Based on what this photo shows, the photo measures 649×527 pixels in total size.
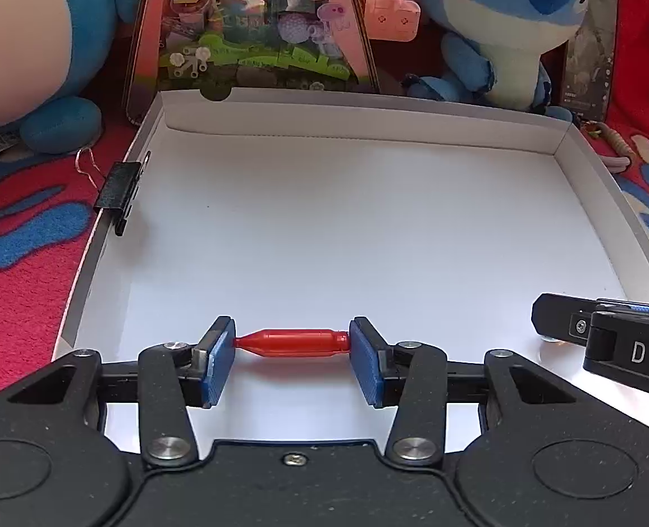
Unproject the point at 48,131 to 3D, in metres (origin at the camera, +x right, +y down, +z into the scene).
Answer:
(-0.181, -0.084, 0.222)

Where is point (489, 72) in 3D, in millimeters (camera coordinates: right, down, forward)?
(117, -129, 252)

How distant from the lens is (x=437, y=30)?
26.0 cm

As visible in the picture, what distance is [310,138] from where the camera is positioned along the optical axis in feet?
0.855

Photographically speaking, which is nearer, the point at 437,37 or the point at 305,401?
the point at 305,401

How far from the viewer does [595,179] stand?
0.244 metres

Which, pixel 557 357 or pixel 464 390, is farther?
pixel 557 357

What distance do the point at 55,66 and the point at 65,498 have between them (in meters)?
0.245

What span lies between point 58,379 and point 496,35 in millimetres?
296

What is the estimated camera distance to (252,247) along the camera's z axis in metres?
0.205

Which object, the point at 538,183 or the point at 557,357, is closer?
the point at 557,357

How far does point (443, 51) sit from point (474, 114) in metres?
0.054

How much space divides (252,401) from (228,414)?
0.037 ft

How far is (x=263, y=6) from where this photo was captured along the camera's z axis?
0.728 ft

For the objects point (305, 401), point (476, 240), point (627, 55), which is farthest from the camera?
point (627, 55)

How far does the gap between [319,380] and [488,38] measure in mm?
239

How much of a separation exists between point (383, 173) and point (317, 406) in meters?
0.147

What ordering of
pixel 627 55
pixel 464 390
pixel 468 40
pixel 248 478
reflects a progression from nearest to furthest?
pixel 248 478
pixel 464 390
pixel 468 40
pixel 627 55

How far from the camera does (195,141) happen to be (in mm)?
247

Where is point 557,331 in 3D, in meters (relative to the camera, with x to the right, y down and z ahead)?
(0.097, 0.030, 0.154)

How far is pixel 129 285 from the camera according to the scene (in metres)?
0.181

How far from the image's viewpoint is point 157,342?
168mm

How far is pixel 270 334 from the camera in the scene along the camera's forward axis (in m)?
0.161
